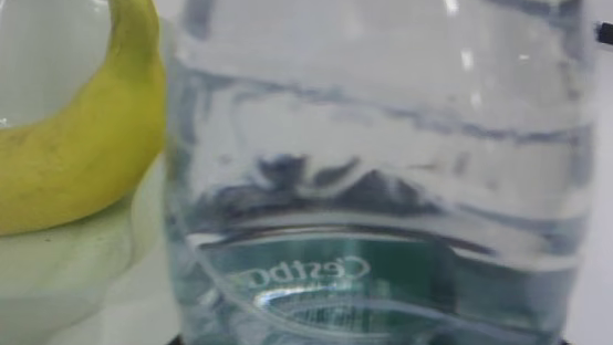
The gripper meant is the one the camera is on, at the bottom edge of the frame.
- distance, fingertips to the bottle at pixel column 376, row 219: 85 millimeters
